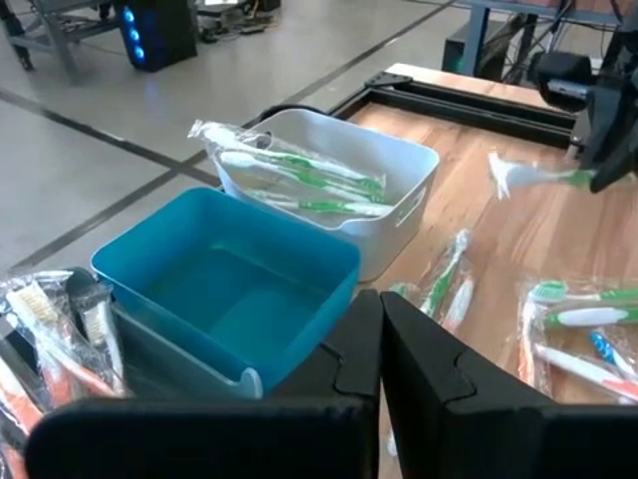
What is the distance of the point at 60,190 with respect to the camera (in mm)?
2091

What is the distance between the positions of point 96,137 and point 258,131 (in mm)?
2382

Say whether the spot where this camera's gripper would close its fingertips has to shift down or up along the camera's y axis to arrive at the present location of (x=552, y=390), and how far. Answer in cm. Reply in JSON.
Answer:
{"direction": "down", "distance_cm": 9.2}

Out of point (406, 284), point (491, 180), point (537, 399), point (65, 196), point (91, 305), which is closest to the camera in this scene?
point (537, 399)

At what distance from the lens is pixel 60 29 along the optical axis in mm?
2931

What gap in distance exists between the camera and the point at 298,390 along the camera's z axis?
0.197 ft

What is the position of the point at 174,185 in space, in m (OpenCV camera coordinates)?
(-0.685, -0.256, 2.089)

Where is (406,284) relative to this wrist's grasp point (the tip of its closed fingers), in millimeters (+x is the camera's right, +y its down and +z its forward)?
(62, 19, 270)

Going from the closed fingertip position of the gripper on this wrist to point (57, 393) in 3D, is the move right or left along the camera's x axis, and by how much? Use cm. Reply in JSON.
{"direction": "left", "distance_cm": 17.3}

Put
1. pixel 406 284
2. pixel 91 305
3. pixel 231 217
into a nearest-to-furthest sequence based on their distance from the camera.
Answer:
pixel 91 305 → pixel 406 284 → pixel 231 217

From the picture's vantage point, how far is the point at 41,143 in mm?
2458

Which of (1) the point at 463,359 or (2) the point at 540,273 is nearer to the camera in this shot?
(1) the point at 463,359

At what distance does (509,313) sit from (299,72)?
3.066m

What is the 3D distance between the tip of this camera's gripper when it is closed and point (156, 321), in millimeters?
239

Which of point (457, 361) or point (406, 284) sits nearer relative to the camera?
point (457, 361)

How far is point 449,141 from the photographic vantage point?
23.50 inches

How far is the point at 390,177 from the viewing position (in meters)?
0.461

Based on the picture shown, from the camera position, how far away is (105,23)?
3.265 m

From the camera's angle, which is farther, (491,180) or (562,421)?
(491,180)

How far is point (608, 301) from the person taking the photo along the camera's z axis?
0.350 m

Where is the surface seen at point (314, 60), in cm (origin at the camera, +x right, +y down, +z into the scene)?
(-3.2, -137.2, 331.4)

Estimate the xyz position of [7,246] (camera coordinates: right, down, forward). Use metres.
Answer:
(-1.259, 0.030, 1.786)

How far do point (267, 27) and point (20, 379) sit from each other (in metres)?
4.259

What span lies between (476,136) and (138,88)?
294.5 cm

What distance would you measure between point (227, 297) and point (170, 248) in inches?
2.85

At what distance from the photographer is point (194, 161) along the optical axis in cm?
224.8

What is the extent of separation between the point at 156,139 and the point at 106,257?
229.9cm
